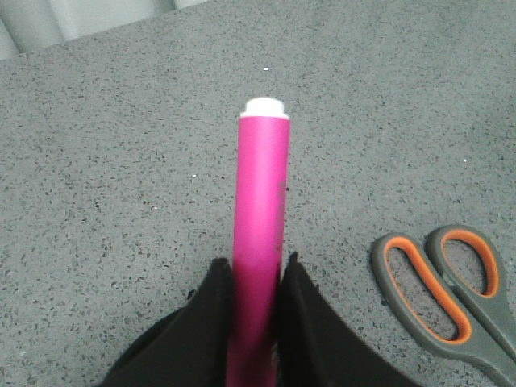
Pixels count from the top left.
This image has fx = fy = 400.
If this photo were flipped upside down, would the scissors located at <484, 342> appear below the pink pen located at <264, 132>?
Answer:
no
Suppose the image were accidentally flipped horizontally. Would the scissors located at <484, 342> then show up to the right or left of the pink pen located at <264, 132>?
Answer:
left
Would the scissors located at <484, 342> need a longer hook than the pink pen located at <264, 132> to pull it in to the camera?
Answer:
yes
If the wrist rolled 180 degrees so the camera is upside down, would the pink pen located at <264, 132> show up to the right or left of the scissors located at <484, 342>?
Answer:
right
